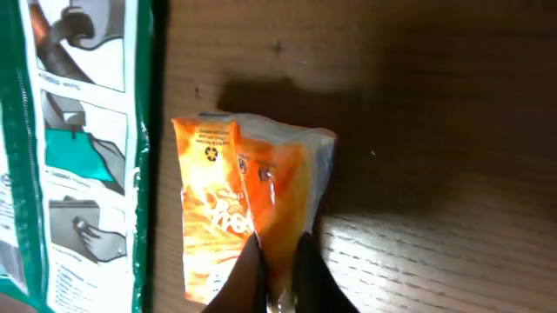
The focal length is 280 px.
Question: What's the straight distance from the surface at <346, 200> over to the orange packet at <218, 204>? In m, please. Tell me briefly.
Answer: Just about 0.046 m.

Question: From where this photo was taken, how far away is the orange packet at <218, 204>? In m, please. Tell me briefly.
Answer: It's about 0.100 m away.

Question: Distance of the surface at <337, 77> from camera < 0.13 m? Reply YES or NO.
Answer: YES

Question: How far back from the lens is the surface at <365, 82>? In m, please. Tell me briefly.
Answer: 0.089 m.

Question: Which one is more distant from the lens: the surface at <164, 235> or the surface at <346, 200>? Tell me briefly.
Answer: The surface at <164, 235>, it's more distant.

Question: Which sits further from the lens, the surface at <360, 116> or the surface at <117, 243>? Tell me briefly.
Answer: Farther: the surface at <117, 243>

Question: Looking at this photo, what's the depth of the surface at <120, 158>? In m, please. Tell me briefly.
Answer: Roughly 0.124 m from the viewpoint.

